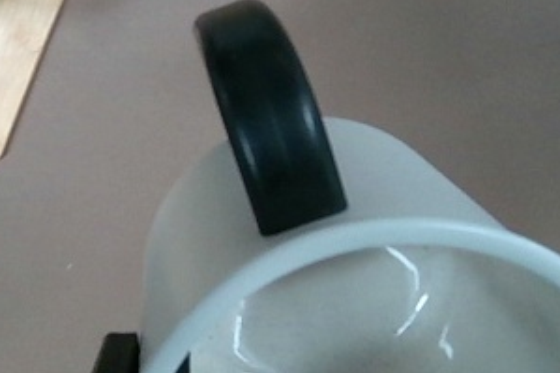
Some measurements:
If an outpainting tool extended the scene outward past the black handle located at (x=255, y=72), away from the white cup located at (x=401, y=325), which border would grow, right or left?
left
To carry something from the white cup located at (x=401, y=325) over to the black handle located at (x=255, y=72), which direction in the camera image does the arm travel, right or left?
left
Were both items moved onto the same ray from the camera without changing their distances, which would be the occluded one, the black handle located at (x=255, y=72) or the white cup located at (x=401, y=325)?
the white cup
